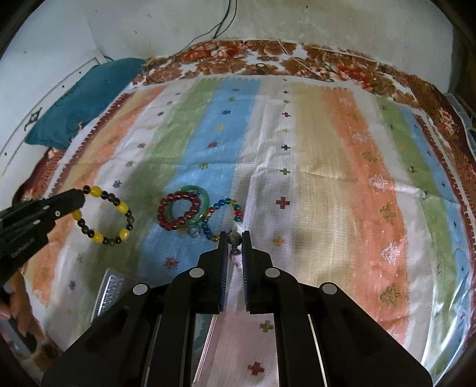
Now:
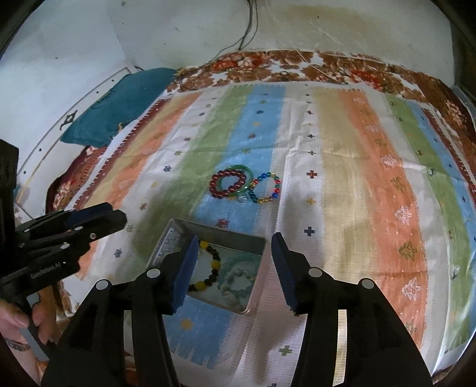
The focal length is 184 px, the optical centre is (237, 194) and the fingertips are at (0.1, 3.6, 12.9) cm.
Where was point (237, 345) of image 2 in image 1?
out of view
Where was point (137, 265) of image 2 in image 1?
[90, 303]
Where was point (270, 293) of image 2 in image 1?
[225, 348]
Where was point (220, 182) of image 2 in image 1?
[170, 208]
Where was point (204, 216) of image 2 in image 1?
[151, 252]
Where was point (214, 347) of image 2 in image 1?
out of view
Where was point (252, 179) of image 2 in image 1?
[207, 207]
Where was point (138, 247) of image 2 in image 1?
[89, 282]
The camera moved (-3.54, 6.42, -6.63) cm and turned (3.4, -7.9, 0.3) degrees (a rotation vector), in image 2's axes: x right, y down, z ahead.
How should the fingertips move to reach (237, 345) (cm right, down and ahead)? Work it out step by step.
In image 1: out of view, so can't triangulate
Estimated depth ≈ 17.6 cm
Right of the camera ≈ 0.0 cm
Down from the camera ≈ 19.4 cm
Offset = (right, down, depth) - fingertips = (0.0, 19.4, 17.6) - (0.1, 3.6, 12.9) = (-0.1, 15.8, 4.7) cm
Between the fingers? no
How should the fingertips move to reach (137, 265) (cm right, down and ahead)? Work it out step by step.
In image 1: (90, 303)
Lens distortion: too large to triangulate
Estimated depth ≈ 27.4 cm
Right of the camera ≈ -17.8 cm
Down from the camera ≈ 12.7 cm
Offset = (right, down, depth) - fingertips = (-17.8, 12.7, 27.4) - (0.1, 3.6, 12.9) = (-17.9, 9.1, 14.5) cm
Between the fingers? no
